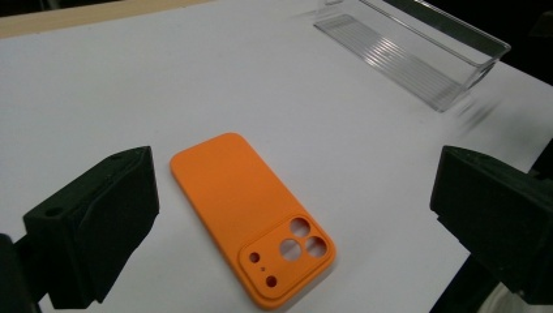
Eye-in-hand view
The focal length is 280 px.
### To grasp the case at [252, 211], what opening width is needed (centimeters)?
7.6 cm

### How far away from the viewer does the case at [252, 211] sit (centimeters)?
23.0 cm

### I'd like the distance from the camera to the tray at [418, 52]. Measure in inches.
15.8 in

